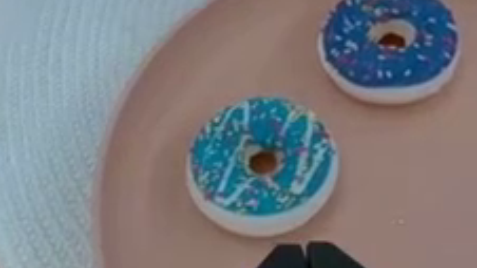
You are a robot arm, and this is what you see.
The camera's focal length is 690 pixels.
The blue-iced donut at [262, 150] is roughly 47 millimeters across.
